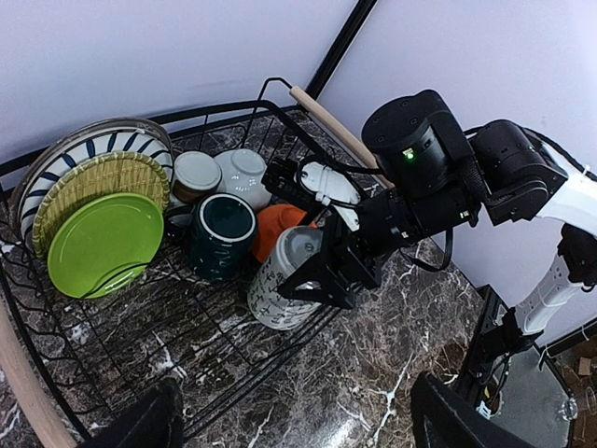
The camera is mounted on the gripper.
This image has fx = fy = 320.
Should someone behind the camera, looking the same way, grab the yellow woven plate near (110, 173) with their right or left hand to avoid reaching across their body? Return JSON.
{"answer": "left"}
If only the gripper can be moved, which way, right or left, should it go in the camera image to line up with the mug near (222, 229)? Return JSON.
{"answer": "left"}
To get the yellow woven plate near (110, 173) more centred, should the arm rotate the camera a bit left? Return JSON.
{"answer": "yes"}
